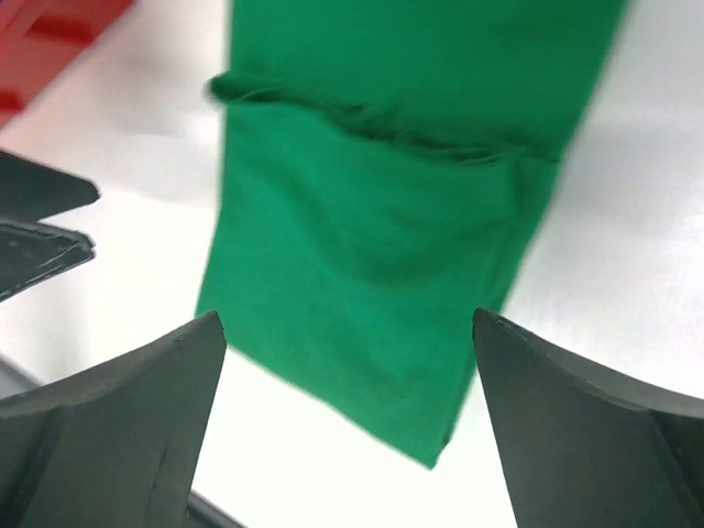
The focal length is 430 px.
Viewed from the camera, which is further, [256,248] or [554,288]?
[256,248]

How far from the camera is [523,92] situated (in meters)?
0.210

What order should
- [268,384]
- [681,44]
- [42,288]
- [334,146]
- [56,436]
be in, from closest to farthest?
[56,436] < [681,44] < [334,146] < [268,384] < [42,288]

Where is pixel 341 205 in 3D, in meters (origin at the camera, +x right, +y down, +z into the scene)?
(-0.008, -0.044, 0.270)

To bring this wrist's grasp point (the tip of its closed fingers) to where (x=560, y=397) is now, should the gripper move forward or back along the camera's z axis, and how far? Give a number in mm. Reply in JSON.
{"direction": "back", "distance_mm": 62}

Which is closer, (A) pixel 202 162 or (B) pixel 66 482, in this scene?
(B) pixel 66 482

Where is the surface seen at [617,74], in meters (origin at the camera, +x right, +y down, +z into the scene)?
(0.122, -0.093, 0.194)

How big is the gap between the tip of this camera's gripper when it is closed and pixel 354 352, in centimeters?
13.3

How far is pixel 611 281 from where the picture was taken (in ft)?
0.707

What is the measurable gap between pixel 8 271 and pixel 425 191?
0.205 metres

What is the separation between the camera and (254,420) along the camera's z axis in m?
0.372

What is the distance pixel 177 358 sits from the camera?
0.109 metres

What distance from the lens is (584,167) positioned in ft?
0.687

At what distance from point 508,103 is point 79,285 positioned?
0.462m

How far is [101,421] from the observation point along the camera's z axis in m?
0.077

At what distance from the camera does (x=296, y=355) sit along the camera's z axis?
30.1 centimetres

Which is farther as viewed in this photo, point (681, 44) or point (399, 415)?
point (399, 415)

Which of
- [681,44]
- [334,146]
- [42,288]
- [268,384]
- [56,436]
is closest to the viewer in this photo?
[56,436]

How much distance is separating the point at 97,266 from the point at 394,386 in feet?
1.133

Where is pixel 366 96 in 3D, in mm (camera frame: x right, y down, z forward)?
(7, -104, 247)

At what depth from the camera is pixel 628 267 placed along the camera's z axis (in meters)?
0.211

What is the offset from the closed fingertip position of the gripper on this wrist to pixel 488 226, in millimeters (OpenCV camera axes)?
(73, -44, 77)

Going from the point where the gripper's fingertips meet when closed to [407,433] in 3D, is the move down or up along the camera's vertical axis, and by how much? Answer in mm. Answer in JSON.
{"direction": "down", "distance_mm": 82}

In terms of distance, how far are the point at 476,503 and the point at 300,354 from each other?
15.3 cm

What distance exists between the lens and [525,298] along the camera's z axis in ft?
0.779

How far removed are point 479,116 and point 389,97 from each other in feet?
0.170

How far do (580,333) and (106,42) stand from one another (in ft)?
1.385
